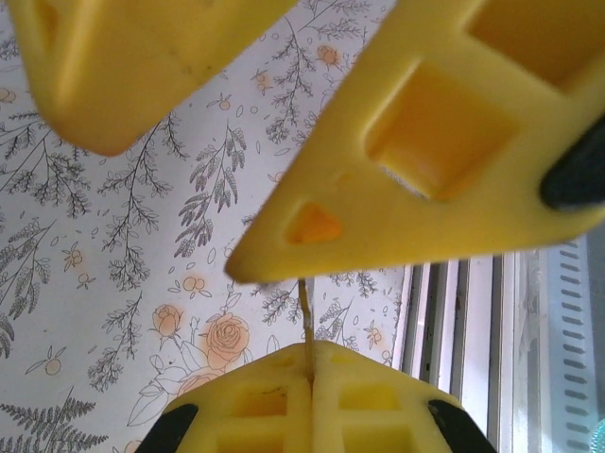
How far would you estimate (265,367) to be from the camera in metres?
0.077

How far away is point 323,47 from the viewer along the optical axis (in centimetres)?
32.4

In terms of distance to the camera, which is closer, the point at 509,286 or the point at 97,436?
the point at 97,436

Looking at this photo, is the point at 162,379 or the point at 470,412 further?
the point at 470,412

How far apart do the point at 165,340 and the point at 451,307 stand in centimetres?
20.0

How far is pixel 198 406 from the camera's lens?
0.208 feet

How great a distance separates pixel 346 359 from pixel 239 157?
21.9cm

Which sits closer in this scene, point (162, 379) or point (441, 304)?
point (162, 379)

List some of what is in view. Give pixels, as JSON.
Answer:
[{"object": "key", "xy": [307, 316]}]

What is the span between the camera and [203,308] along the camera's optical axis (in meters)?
0.237

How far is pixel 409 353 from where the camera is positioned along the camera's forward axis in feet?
0.834

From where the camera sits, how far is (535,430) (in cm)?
25.5

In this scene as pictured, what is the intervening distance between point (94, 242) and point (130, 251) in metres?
0.024

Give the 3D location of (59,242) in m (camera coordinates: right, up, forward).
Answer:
(-0.157, -0.009, 0.231)

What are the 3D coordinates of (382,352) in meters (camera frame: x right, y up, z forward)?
(0.052, -0.086, 0.250)

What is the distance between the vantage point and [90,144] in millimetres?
57

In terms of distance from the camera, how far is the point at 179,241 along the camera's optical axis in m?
0.247

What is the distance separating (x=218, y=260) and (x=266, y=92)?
0.469 ft
